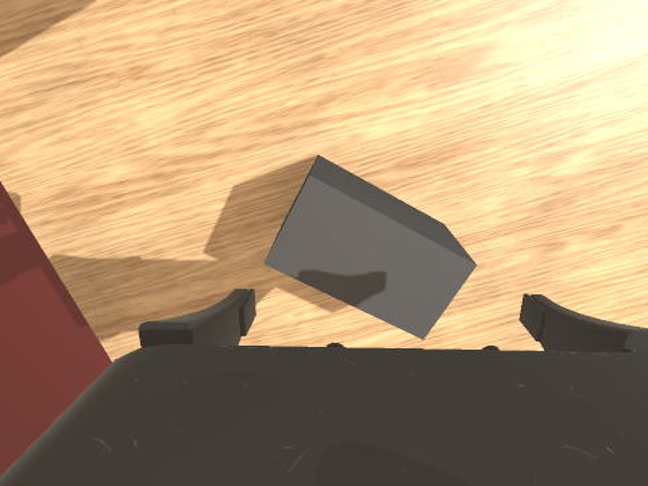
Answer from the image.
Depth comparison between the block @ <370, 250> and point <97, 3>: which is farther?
It would be point <97, 3>.
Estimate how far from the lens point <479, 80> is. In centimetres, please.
Close to 23.4 centimetres.
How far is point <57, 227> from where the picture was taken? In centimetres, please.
Estimated at 28.1 centimetres.
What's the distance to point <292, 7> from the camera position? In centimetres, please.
Roughly 22.7 centimetres from the viewpoint.
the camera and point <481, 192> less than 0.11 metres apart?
no
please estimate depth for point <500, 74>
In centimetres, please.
Around 23.2 centimetres.
